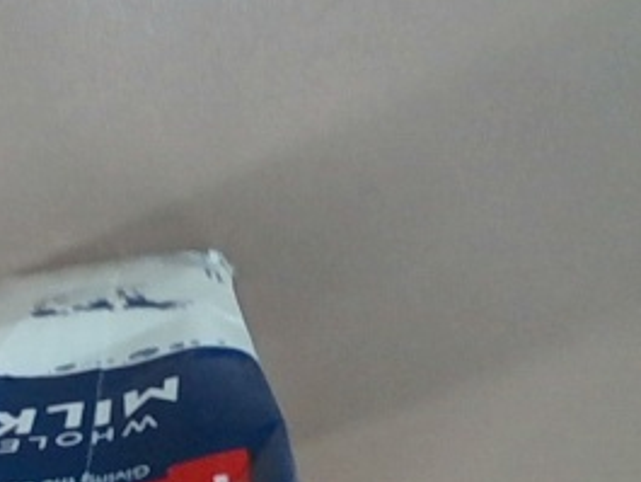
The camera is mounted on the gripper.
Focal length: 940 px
[request] Please give distance of point (100, 32) from point (434, 197). Use centimeters. Number only.
[reply] 11.3
[request] Could you work out the distance between point (409, 64) and point (250, 282) in centimeters? Number only.
[reply] 8.1
[request] Point (291, 27) from point (339, 90), distance in centimeters? Number only.
[reply] 2.4
[request] Please tell me the depth of point (291, 27) as seen from the camera. Use centimeters. Number only.
[reply] 28.5
[request] Point (325, 3) is how far from the camera in centimeters? Number only.
[reply] 28.6
[request] From the camera, how far is point (250, 282) in centimeters? Number only.
[reply] 29.5
